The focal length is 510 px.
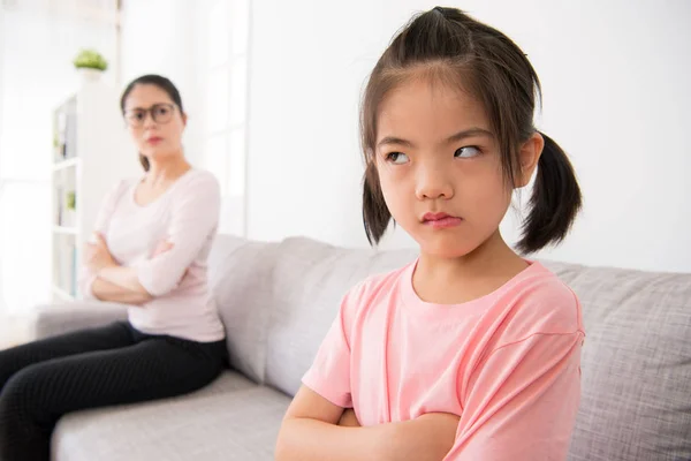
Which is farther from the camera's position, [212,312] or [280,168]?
[280,168]

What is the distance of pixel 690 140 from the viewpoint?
922 mm

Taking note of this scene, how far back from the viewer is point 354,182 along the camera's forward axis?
1.77m

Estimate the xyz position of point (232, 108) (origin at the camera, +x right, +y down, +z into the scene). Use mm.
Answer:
(-595, -637, 2660)

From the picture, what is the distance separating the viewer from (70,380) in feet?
4.27

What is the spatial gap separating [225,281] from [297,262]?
372mm

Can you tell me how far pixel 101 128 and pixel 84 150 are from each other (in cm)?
17

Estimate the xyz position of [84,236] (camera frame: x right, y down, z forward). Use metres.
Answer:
(-1.57, 0.04, 3.04)

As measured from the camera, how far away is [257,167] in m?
2.42

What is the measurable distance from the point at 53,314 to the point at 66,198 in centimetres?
183

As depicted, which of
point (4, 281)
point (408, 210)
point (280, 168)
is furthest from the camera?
point (4, 281)

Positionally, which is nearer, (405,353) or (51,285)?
(405,353)

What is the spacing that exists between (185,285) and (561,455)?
4.24 feet

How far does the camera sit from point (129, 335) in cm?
164

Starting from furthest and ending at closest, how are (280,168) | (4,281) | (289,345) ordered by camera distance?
1. (4,281)
2. (280,168)
3. (289,345)

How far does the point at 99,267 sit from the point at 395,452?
1380 millimetres

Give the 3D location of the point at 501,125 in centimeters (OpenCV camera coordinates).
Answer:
(16, -11, 52)

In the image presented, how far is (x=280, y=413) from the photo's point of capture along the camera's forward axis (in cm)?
135

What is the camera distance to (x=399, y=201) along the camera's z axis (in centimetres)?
55

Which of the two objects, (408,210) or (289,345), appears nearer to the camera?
(408,210)

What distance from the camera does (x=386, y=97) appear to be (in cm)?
56

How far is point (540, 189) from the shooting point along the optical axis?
2.11 ft

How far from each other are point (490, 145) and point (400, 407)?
30cm
